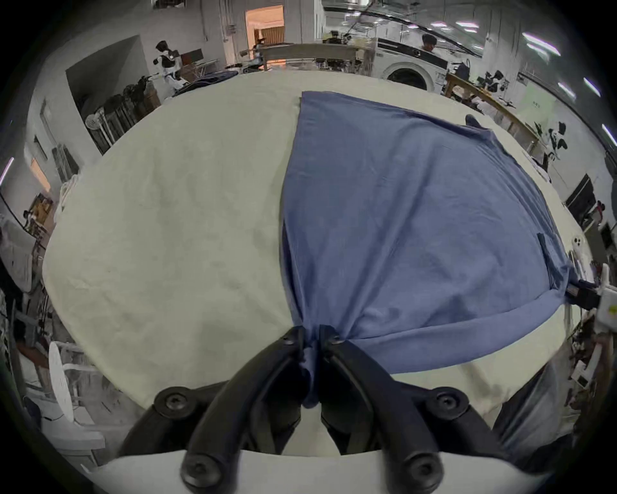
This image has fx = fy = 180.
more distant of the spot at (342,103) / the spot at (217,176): spot at (342,103)
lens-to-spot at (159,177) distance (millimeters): 193
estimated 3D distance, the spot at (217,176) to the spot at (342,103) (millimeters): 276
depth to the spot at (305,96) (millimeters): 292
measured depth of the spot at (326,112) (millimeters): 269
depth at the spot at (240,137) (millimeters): 225
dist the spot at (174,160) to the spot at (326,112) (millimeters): 266
